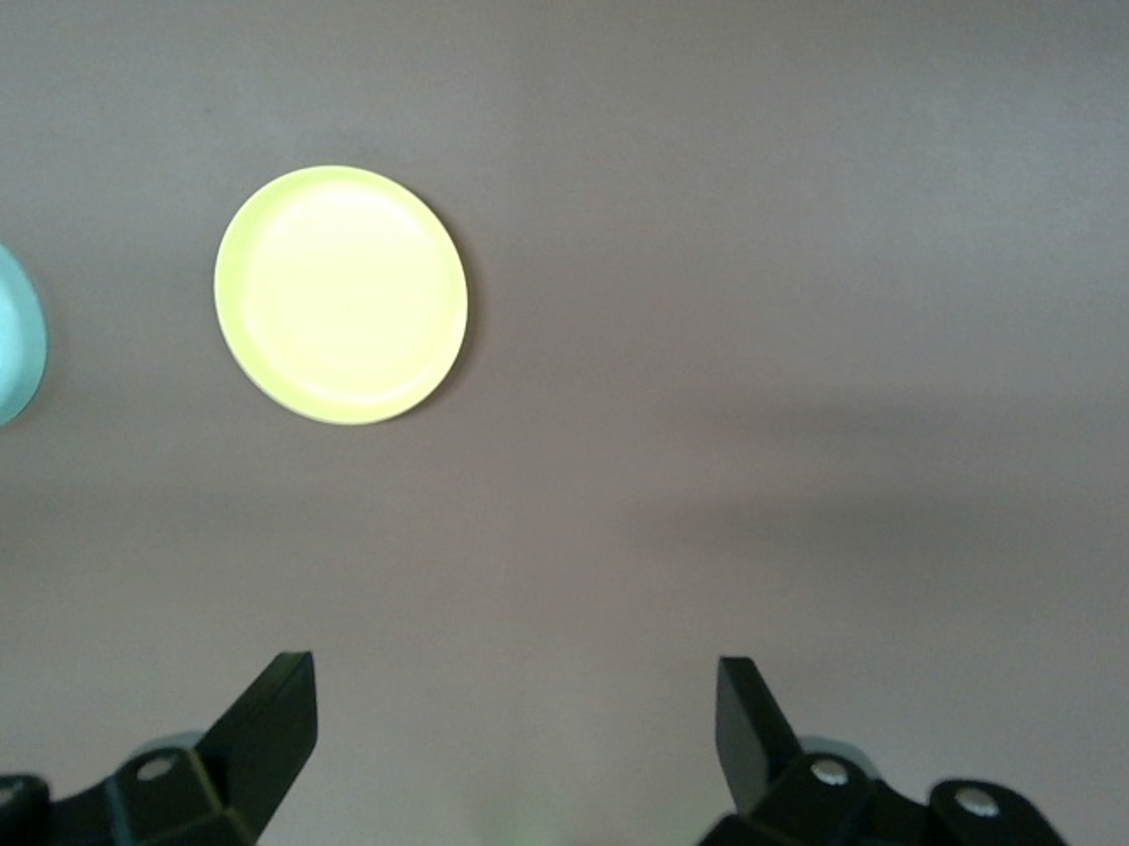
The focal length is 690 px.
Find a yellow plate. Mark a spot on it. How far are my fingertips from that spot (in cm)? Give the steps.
Where the fingertips would meet: at (524, 674), depth ~ 16.4 cm
Yellow plate: at (339, 272), depth ~ 50.2 cm
Ahead = object depth - fingertip depth = 50.2 - 16.4 = 33.8 cm
Right of the fingertips ~ -15.8 cm
Down from the fingertips ~ -17.3 cm
Distance = sqrt(ahead**2 + right**2 + down**2) = sqrt(33.8**2 + (-15.8)**2 + (-17.3)**2) = 41.1 cm
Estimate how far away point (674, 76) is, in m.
0.471
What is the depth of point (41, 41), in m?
0.473
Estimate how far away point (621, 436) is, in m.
0.531
